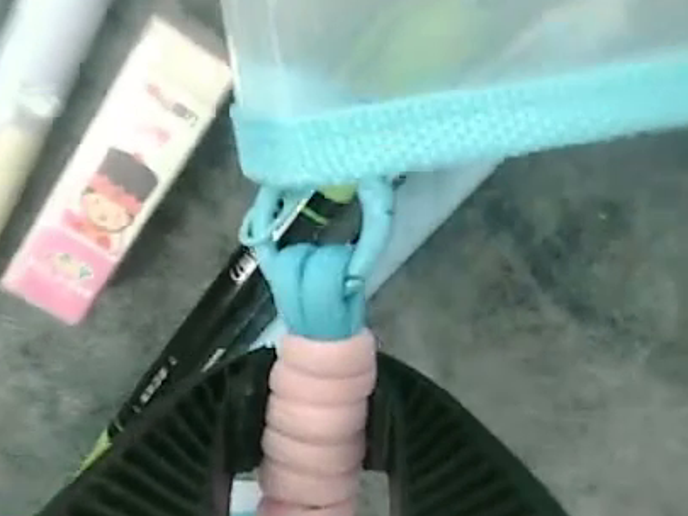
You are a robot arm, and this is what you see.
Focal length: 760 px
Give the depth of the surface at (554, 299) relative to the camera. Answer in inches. 6.2
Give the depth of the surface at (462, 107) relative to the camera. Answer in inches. 4.2
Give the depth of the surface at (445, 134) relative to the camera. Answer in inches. 4.2
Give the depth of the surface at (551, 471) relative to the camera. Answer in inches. 7.0
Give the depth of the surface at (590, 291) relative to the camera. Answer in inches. 6.2
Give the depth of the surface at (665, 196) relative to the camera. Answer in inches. 5.8
